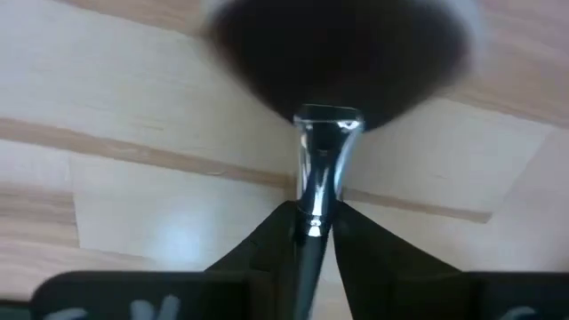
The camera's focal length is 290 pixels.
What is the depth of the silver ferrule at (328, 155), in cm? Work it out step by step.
True span ~ 4.0 cm
Endpoints: (328, 106), (328, 229)
Span in pixels = 229 - 106 = 123 px
Depth = focal length * true span / span in pixels = 290 * 4.0 / 123 = 9.4 cm
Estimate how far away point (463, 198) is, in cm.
9.4
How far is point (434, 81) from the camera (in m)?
0.085
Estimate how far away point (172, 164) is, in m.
0.084
